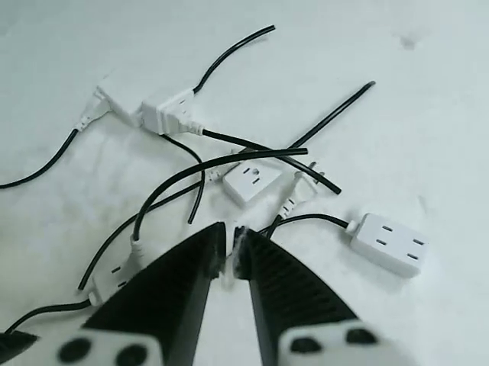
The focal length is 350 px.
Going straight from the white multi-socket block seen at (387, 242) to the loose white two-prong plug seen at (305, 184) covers 7.0 cm.
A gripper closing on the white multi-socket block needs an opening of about 3.2 cm.
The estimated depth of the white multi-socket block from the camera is 23.9 cm.
